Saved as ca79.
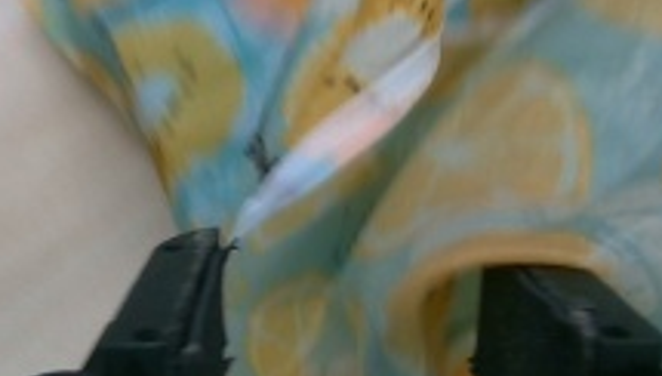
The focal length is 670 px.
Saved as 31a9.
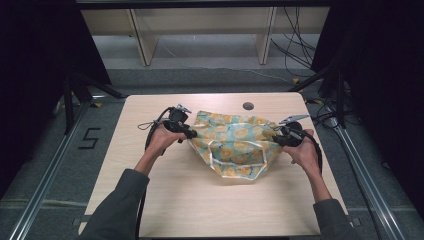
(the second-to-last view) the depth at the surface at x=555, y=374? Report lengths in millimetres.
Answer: About 75 millimetres
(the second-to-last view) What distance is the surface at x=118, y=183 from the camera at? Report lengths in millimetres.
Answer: About 196 millimetres
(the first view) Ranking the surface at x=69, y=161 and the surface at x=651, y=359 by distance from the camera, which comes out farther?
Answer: The surface at x=69, y=161
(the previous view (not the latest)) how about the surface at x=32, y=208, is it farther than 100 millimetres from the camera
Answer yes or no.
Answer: Yes
